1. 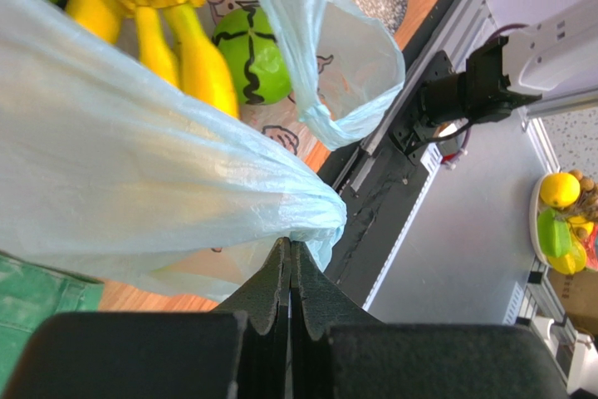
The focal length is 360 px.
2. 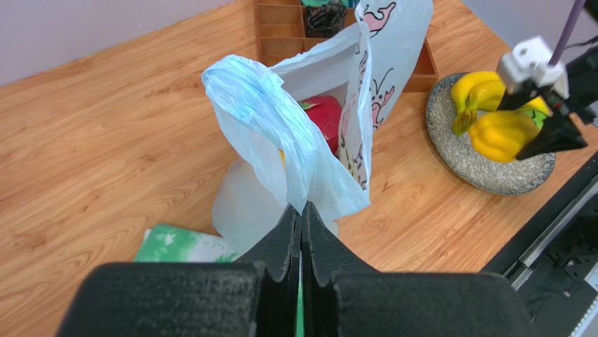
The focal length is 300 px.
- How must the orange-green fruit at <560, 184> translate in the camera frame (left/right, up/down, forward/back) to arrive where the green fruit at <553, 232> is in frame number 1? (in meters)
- Left 0.018 metres; down 0.095 metres; back 0.004 metres
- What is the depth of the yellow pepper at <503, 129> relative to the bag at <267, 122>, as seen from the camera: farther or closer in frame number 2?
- Farther
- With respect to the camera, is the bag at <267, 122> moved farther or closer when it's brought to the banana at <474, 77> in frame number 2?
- Farther
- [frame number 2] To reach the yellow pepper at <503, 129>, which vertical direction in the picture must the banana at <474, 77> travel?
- Down
